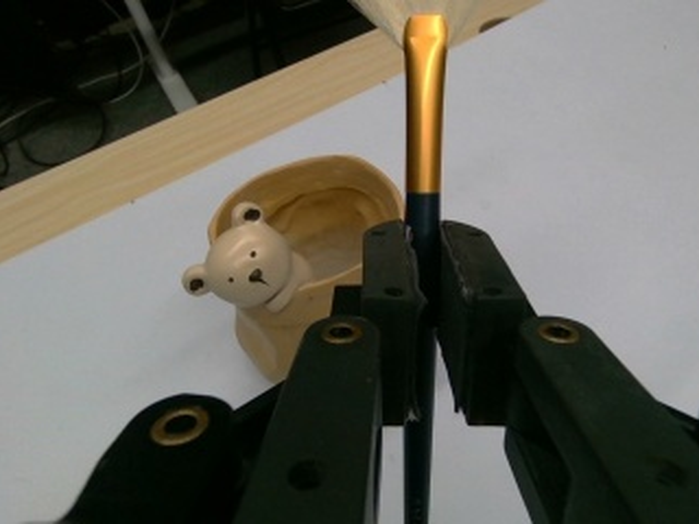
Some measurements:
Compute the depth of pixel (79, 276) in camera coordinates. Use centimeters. approx. 28.7 cm
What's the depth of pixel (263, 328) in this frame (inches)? approx. 7.2 in
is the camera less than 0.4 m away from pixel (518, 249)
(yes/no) yes
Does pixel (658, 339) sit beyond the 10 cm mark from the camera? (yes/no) yes
